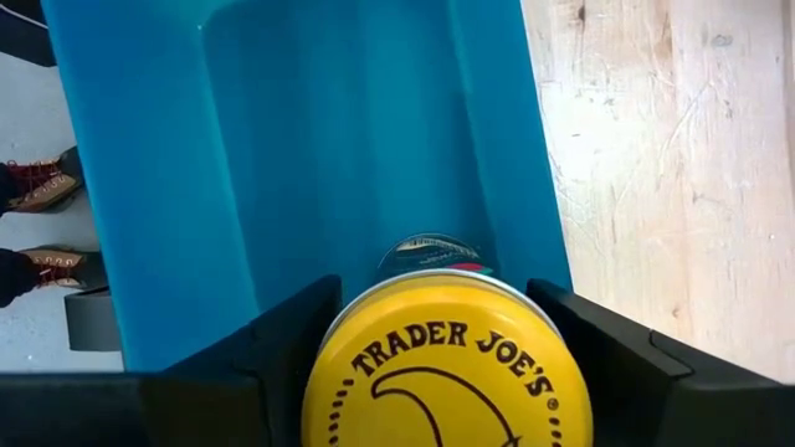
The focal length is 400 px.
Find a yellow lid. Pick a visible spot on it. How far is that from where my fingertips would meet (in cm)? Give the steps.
Where the fingertips would meet: pixel (437, 294), depth ≈ 10.9 cm
Yellow lid: pixel (449, 365), depth ≈ 6.2 cm
Forward = object depth − fingertip depth = 6.2 − 10.9 = -4.7 cm
Right of the fingertips ≈ -0.3 cm
Down from the fingertips ≈ 0.3 cm
Total distance = √(forward² + right² + down²) = √((-4.7)² + (-0.3)² + 0.3²) = 4.7 cm
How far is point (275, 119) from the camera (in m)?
0.173
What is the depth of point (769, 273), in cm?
16.1
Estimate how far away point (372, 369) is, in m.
0.063
